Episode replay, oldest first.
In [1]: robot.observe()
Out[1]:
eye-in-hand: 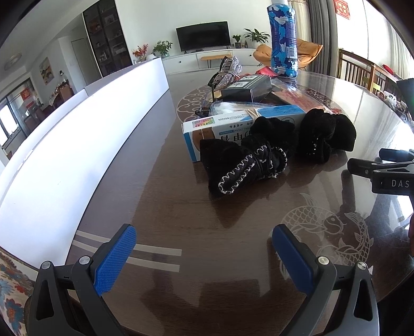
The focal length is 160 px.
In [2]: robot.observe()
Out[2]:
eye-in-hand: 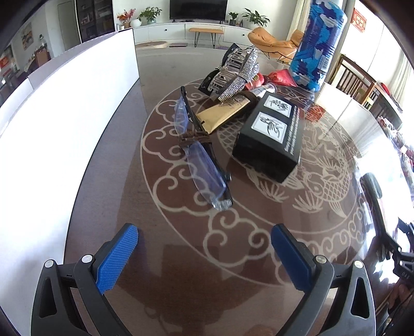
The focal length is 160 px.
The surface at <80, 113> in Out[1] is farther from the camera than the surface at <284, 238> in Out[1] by six centimetres.
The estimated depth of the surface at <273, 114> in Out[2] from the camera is fourteen centimetres.
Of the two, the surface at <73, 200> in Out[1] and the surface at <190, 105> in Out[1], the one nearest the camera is the surface at <73, 200> in Out[1].
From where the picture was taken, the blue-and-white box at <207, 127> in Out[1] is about sixteen centimetres away.
